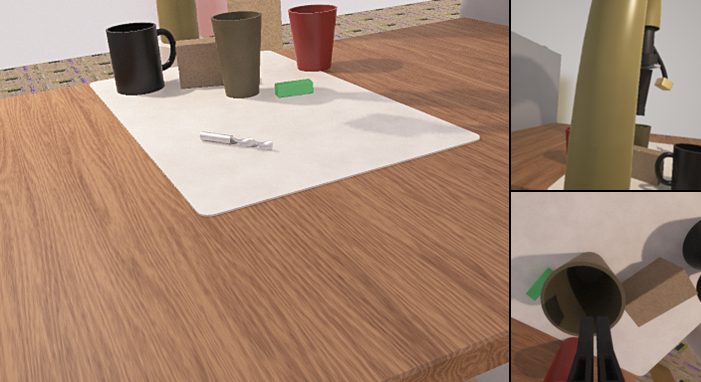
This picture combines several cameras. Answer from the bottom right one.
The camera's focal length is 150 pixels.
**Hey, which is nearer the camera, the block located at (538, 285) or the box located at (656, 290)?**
the box

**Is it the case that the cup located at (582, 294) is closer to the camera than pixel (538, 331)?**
yes

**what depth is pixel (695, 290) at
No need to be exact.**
~17 centimeters

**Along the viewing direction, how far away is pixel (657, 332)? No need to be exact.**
~27 centimeters

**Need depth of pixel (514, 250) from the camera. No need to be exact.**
~20 centimeters

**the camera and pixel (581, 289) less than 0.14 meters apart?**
no

